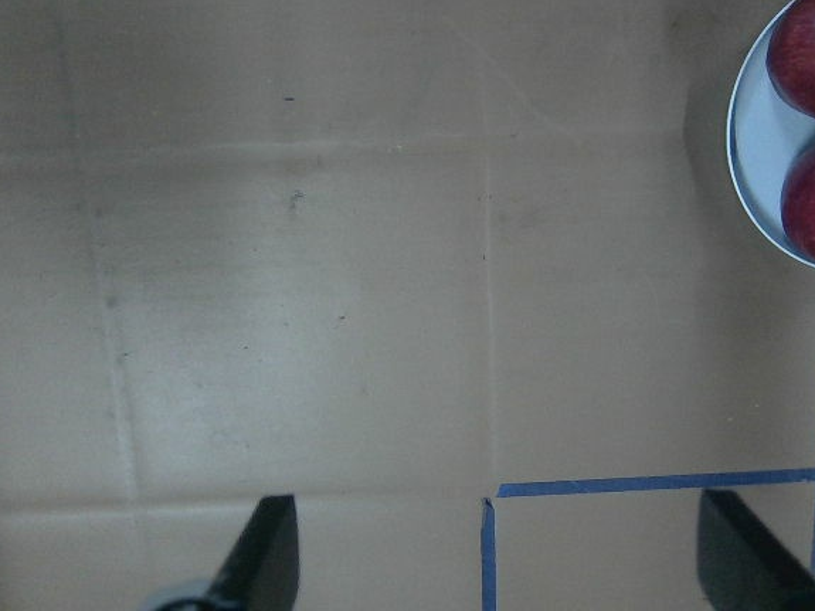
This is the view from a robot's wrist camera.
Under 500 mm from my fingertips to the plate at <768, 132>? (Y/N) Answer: Y.
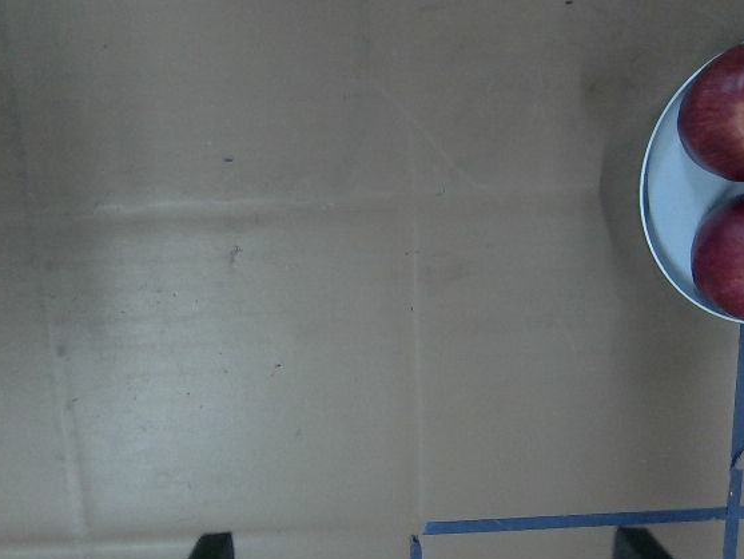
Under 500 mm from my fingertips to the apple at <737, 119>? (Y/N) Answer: Y.
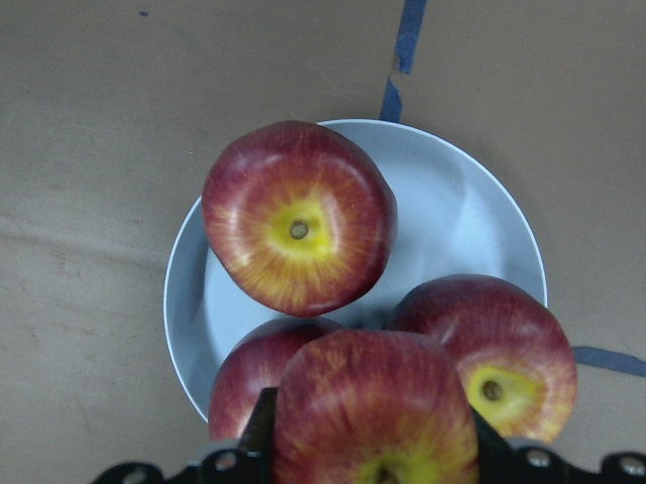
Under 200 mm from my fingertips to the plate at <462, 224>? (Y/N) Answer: Y.
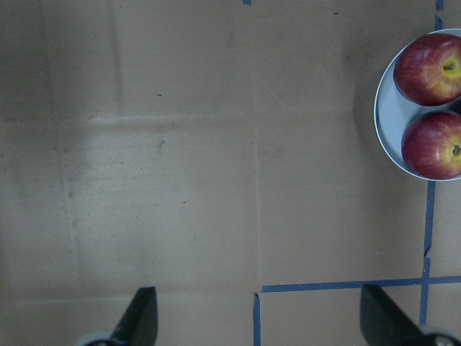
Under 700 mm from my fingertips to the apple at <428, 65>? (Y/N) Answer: Y.
